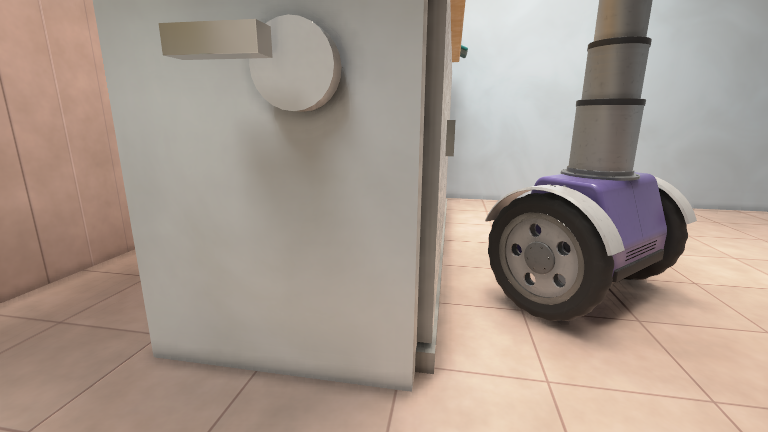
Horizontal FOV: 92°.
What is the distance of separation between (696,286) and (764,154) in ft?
5.42

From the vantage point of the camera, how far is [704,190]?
2263 mm

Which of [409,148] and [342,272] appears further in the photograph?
[342,272]

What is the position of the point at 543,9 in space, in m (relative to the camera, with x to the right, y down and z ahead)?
(0.943, -1.221, 2.182)

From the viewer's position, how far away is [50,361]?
31.85 inches

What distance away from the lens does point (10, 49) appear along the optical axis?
1.05 meters

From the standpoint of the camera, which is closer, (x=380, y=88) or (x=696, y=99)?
(x=380, y=88)

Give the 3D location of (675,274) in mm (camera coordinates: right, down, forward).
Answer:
(1024, 206, 1297)

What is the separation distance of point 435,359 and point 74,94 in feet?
4.67

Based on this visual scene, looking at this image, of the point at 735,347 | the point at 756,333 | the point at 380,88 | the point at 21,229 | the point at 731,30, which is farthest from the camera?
the point at 731,30

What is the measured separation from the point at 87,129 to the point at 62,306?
0.62 meters

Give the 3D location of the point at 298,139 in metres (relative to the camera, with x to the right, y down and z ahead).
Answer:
(-0.149, -0.133, 0.641)

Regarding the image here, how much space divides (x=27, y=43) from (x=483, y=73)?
6.958 ft

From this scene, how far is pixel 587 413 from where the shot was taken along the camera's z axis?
675 mm

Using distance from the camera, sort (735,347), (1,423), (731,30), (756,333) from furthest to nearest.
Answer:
1. (731,30)
2. (756,333)
3. (735,347)
4. (1,423)

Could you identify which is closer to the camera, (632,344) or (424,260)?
(424,260)

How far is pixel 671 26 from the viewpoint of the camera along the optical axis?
209.1cm

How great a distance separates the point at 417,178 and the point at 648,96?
2.28 metres

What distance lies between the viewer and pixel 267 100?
0.59 metres

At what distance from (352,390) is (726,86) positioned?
268.2cm

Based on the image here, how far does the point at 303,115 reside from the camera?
0.63 meters

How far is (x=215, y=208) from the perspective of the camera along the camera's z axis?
705 millimetres

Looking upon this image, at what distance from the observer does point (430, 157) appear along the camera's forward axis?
0.69 metres
